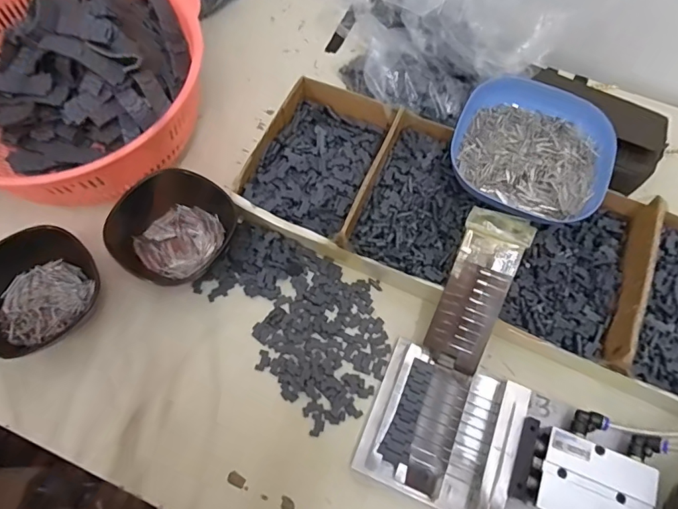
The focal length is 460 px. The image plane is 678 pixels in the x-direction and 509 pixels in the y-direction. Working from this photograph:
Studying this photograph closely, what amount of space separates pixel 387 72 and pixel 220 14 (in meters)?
0.246

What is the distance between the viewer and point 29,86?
481mm

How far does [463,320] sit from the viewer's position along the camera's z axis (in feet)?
1.295

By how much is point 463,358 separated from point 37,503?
0.945m

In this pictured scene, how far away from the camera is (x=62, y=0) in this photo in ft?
1.538

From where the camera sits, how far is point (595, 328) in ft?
1.340

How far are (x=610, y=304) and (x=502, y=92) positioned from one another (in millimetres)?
223

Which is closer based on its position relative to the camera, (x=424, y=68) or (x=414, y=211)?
(x=414, y=211)

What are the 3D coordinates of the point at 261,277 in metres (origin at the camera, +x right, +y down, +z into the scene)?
(-0.074, 0.022, 0.443)

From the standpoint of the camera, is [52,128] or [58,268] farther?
[52,128]

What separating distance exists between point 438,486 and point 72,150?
481 millimetres

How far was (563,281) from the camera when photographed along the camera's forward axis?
16.87 inches

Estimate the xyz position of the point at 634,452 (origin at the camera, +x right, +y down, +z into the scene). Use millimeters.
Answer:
(235, 158, 374)

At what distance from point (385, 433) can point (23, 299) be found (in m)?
0.342

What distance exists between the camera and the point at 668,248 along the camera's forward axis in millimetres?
427

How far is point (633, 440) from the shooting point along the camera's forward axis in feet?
1.250

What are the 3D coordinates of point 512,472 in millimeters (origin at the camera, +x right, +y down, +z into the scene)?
(134, 169, 363)

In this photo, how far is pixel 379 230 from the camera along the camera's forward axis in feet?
1.434

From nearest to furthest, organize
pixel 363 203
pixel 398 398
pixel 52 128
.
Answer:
pixel 398 398, pixel 363 203, pixel 52 128

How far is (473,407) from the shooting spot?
0.400 m

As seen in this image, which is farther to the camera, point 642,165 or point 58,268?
point 642,165

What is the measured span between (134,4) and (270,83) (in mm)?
160

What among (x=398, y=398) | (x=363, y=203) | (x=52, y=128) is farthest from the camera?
(x=52, y=128)
